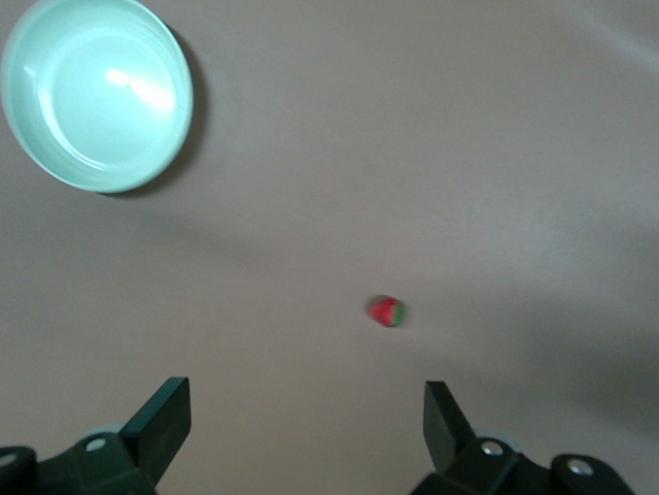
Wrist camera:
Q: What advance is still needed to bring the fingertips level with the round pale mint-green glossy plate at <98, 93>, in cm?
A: 28cm
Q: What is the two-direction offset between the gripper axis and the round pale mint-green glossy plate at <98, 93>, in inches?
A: 9in left, 8in up
